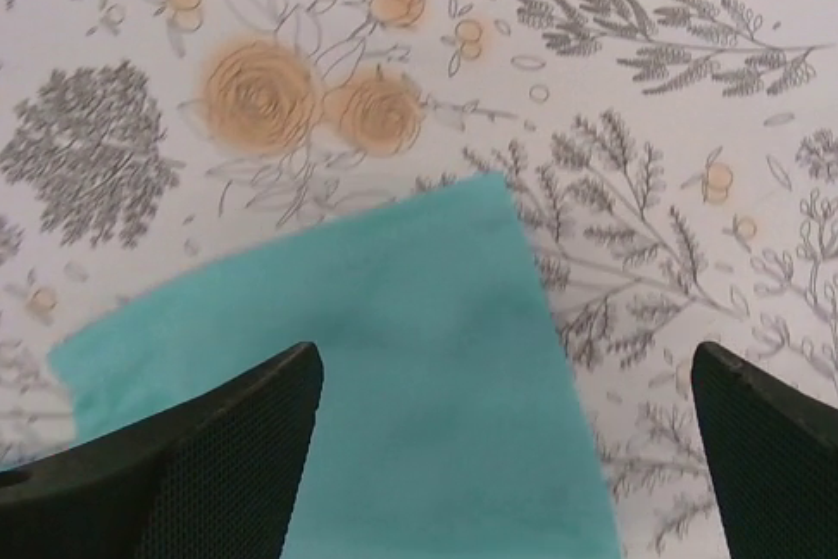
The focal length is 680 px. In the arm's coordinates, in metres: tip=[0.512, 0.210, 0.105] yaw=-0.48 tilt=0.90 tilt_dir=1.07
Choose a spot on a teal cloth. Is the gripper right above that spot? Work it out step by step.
Teal cloth: at (454, 549)
Spot straight below the gripper: (500, 333)
Offset right in the image ≈ -0.015 m
Offset up in the image ≈ -0.074 m
Image right, in the arm's axes = (cos(yaw), sin(yaw)) = (cos(-0.48), sin(-0.48)) = (0.887, -0.462)
Image up, in the arm's axes = (-sin(yaw), cos(yaw)) = (0.462, 0.887)
Move = offset right · image right + offset up · image up = -0.015 · (0.887, -0.462) + (-0.074) · (0.462, 0.887) = (-0.047, -0.059) m
Goal = tip + move = (0.512, 0.210) + (-0.047, -0.059) = (0.465, 0.151) m
Length of the move = √((-0.047)² + (-0.059)²) = 0.075 m
Lined up (within 0.02 m)? 0.075 ≥ 0.02, so no
